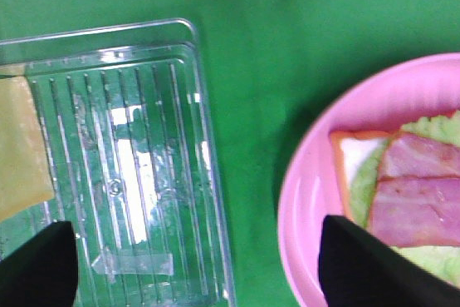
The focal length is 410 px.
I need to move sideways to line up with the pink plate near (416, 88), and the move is 14cm right.
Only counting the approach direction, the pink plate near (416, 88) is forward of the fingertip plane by 16cm.
